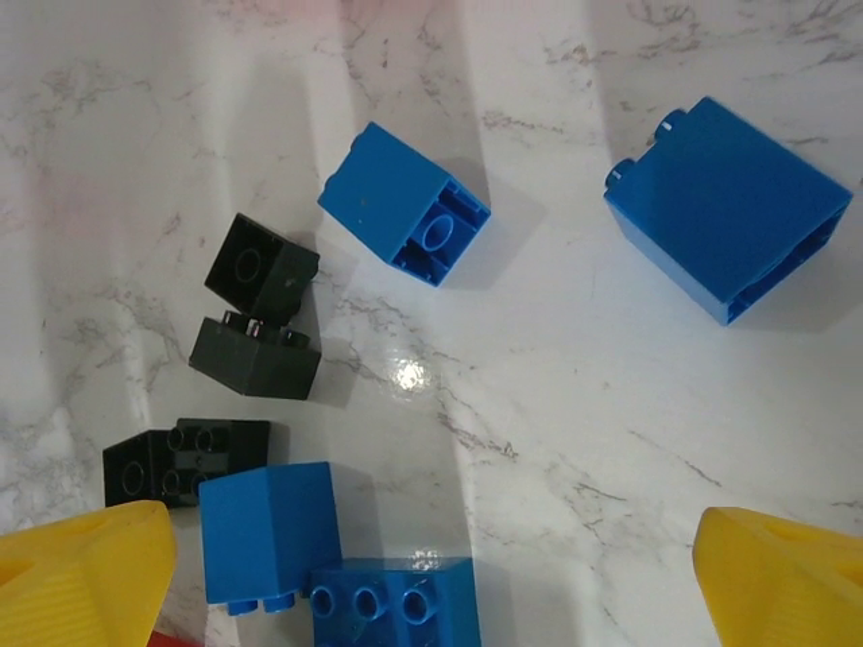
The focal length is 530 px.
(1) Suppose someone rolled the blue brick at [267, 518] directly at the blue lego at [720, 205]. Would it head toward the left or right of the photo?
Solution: right
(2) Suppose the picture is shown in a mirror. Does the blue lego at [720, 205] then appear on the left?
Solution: yes
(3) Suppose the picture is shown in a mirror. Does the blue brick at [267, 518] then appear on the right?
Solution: yes
